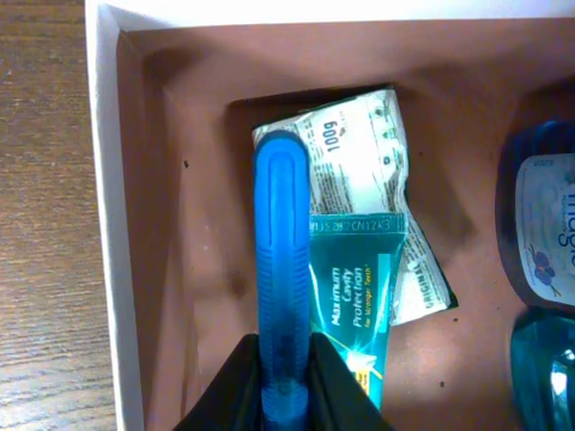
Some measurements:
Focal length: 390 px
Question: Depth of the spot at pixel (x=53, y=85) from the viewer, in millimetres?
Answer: 160 millimetres

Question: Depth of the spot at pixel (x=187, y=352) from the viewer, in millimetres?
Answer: 152 millimetres

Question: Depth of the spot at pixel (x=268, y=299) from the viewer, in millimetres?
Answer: 76 millimetres

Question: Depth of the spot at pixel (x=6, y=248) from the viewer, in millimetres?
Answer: 161 millimetres

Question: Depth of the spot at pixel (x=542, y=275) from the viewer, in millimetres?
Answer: 150 millimetres

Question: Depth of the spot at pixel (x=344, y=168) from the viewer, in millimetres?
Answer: 139 millimetres

